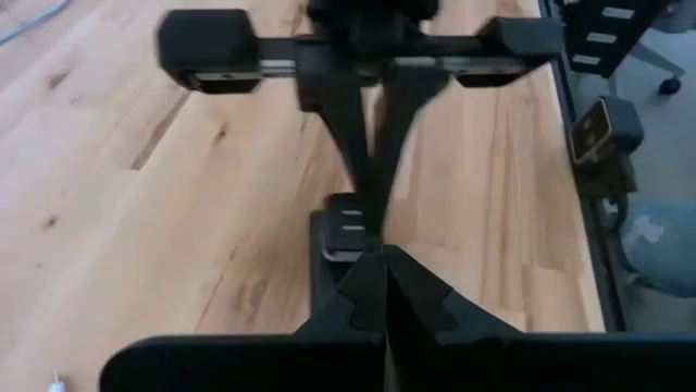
Query: Find the real distance, not the image one, between the spot at x=452, y=327 and the spot at x=313, y=213.
A: 6.8 centimetres
B: 12.2 centimetres
C: 21.8 centimetres
D: 3.8 centimetres
Result: C: 21.8 centimetres
Query: Report the depth value at the spot at x=251, y=123.
A: 116.6 centimetres
B: 61.8 centimetres
C: 32.7 centimetres
Result: C: 32.7 centimetres
Query: How much farther than the spot at x=76, y=262 is the spot at x=245, y=138 from the camera?
A: 34.6 centimetres
B: 20.6 centimetres
C: 12.3 centimetres
D: 7.3 centimetres
Result: D: 7.3 centimetres
Query: Estimate depth: the spot at x=106, y=133.
A: 82.4 centimetres
B: 31.3 centimetres
C: 133.9 centimetres
D: 50.8 centimetres
Result: B: 31.3 centimetres
Query: Does the camera see the spot at x=313, y=213 at a greater distance than the spot at x=56, y=118?
A: Yes
B: No
Result: B: No
Query: depth from camera for the spot at x=452, y=327
A: 2.9 centimetres
B: 5.8 centimetres
Result: B: 5.8 centimetres
